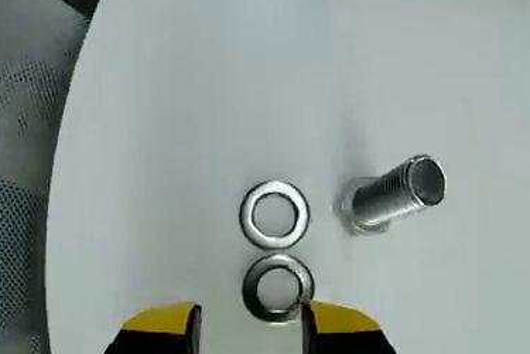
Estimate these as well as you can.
### Can I get the width of the washer @ x=287, y=191?
Roughly 3.6 centimeters.

